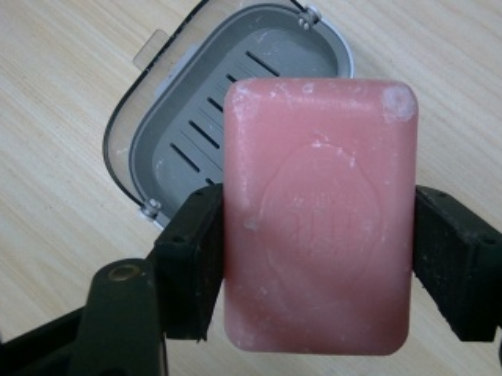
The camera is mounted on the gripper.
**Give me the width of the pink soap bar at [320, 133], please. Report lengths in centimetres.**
4.8 cm

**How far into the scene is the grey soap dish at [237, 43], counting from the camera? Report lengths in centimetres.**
19.1 cm

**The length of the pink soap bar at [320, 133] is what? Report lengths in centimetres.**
7.0 cm

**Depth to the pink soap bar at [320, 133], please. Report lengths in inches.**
3.3 in

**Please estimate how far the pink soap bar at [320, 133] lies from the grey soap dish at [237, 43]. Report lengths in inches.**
5.2 in

